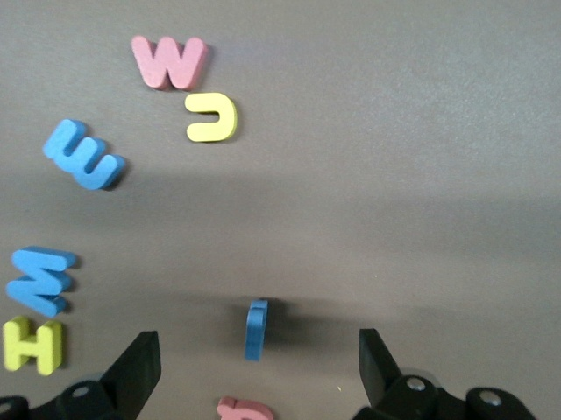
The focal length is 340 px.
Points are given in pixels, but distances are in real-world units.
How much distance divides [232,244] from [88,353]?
0.116m

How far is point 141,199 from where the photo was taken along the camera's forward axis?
18.7cm

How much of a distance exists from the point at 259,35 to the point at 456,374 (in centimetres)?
21.4

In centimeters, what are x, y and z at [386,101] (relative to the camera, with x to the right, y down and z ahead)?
(5.2, -5.5, 17.0)

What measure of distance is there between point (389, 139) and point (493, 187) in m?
0.059

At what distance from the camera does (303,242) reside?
0.607ft

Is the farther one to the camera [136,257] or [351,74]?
[136,257]

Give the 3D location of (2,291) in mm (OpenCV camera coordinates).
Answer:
(-170, 49, 203)

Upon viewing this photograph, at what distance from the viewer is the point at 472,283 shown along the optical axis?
0.183 meters

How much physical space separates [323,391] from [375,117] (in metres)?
0.159

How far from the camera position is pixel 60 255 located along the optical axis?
190 millimetres

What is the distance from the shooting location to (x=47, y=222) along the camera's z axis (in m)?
0.194

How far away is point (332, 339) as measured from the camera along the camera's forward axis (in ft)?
0.635

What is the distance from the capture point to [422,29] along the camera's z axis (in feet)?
0.535

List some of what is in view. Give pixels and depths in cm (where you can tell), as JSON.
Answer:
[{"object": "red letter", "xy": [241, 409]}, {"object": "thin blue letter", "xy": [257, 327], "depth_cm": 17.1}]

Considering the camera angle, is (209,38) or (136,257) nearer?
(209,38)

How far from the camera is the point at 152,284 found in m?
0.196
